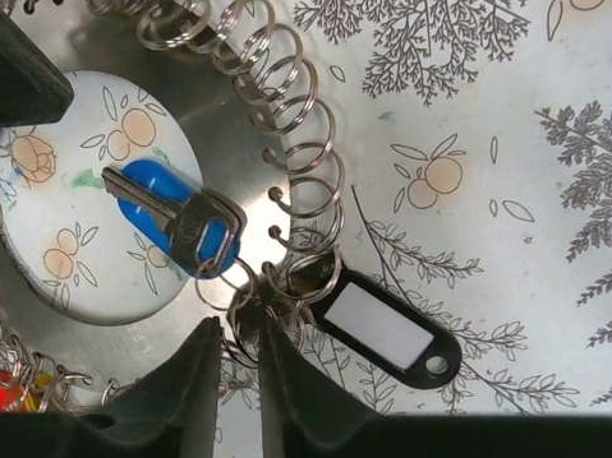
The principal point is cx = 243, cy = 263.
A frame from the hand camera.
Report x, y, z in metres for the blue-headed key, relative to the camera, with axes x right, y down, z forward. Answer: [-0.015, -0.011, 0.156]
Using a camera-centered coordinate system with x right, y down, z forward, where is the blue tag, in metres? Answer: [-0.030, -0.029, 0.162]
